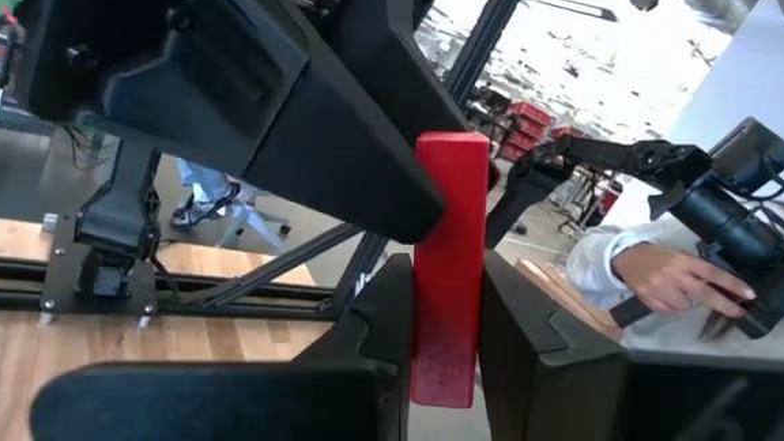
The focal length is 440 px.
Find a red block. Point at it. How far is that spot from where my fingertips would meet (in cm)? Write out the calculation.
Where the fingertips would meet: at (442, 277), depth ≈ 11.0 cm
Red block: at (451, 153), depth ≈ 9.0 cm
Forward = object depth - fingertip depth = 9.0 - 11.0 = -2.0 cm
Right of the fingertips ≈ 0.0 cm
Down from the fingertips ≈ -2.9 cm
Straight-line distance = √(forward² + right² + down²) = √((-2.0)² + 0.0² + (-2.9)²) = 3.5 cm
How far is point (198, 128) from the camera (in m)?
0.09
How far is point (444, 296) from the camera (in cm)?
9.5
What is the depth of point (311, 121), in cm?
8.2
